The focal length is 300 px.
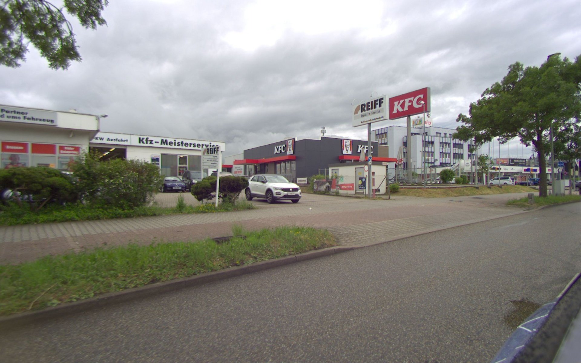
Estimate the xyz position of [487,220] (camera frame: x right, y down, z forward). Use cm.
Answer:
(718, 149, 1077)

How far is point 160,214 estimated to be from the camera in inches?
405

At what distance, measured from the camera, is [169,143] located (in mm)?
26968

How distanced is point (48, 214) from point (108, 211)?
5.00 ft

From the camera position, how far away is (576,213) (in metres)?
13.6

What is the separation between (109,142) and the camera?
79.3ft

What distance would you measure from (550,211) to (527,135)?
194 inches

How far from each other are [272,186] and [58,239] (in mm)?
10075

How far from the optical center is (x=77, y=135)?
18.3 m

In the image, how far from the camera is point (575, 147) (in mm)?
23704

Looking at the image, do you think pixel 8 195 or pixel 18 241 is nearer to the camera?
pixel 18 241

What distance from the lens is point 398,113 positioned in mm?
43303

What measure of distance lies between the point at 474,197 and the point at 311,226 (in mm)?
19443

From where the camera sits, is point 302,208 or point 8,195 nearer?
point 8,195

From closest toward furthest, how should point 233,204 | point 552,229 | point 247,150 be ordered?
1. point 552,229
2. point 233,204
3. point 247,150

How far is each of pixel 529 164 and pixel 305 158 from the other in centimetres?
7516

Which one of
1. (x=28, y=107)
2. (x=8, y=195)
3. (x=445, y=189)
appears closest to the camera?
(x=8, y=195)

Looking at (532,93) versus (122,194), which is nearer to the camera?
(122,194)

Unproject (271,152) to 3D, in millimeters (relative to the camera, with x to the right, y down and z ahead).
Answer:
(-2099, -3563, 42839)

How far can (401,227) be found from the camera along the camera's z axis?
8847mm

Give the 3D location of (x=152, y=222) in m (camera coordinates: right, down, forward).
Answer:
(-3.84, 1.23, 8.58)

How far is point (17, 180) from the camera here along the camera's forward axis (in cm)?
823

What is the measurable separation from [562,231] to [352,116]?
13732mm
